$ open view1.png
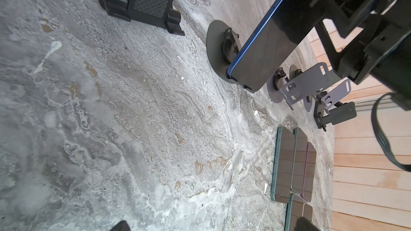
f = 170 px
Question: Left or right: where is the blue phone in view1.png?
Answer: right

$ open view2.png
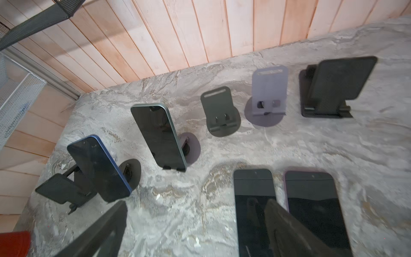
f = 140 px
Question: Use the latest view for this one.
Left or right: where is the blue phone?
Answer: left

